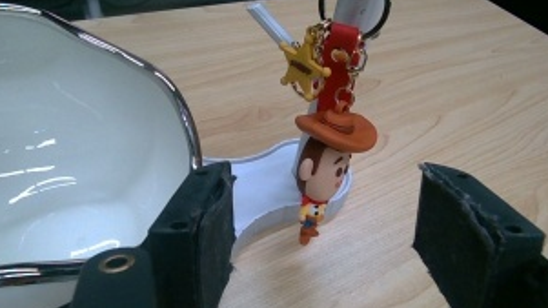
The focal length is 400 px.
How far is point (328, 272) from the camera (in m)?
0.226
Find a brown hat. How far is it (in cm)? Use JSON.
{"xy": [337, 126], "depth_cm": 17.9}
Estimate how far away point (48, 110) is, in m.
0.188
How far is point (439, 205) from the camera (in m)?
0.092
